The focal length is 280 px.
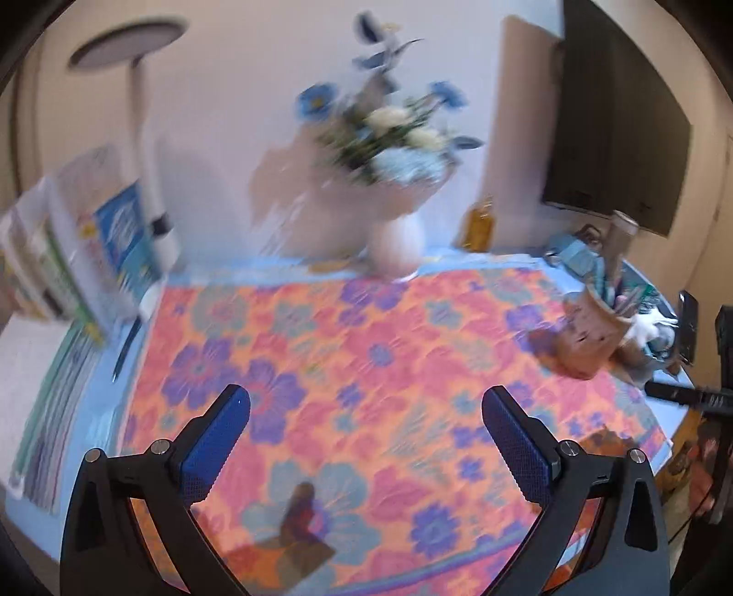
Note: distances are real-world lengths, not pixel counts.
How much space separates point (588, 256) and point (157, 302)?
92.5cm

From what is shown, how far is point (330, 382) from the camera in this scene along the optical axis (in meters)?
0.316

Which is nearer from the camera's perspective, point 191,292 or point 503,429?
point 503,429

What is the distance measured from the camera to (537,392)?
30.5 cm

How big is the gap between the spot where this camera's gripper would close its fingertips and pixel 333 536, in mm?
176

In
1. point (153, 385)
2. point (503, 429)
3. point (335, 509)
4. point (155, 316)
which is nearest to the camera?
point (503, 429)

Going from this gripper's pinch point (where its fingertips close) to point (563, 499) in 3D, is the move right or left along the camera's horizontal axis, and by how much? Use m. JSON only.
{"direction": "right", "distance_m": 0.049}

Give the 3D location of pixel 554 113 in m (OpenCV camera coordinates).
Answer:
(0.425, -0.429, 0.408)

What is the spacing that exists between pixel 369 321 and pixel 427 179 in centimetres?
21.6

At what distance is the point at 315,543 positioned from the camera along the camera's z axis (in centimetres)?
17.8

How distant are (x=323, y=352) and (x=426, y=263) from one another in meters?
0.284

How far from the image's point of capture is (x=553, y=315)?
42.2cm

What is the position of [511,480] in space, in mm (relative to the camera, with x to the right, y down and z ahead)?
(153, 181, 222)

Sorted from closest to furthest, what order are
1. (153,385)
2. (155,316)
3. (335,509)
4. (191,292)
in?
(335,509) → (153,385) → (155,316) → (191,292)

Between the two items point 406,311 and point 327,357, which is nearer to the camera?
point 327,357

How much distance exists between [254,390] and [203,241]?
0.330m

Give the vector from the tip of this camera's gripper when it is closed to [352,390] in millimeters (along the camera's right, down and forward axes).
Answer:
(-12, 61, 179)

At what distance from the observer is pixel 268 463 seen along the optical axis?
0.769ft

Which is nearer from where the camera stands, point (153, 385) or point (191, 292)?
point (153, 385)

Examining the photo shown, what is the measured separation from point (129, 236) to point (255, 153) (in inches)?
10.50

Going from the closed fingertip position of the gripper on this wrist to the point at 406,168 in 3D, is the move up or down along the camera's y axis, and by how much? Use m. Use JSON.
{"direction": "up", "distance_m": 0.220}

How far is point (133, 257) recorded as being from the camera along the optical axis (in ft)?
1.210

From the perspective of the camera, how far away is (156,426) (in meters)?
0.239

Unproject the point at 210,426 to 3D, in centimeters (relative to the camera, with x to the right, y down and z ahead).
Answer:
(-5.0, 3.9, 7.6)

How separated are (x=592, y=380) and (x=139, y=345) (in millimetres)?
694

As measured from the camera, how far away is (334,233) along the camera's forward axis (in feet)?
1.725

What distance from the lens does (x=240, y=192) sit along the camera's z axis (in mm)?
433
